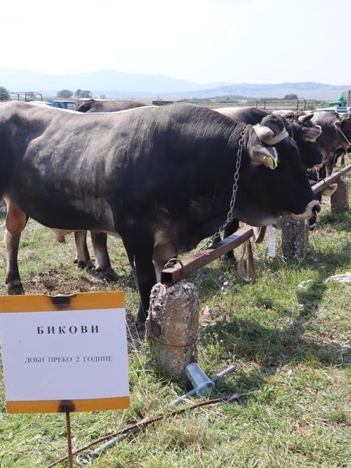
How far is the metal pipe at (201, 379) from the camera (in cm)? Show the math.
Endpoints: (186, 365), (209, 392)
Actual size ≈ 24.9 cm
Apparent size = sqrt((209 - 186)^2 + (392 - 365)^2) = 35 px
Focal length ≈ 550 px
Depth = focal length * actual size / apparent size = 550 * 24.9 / 35 = 391.3 cm
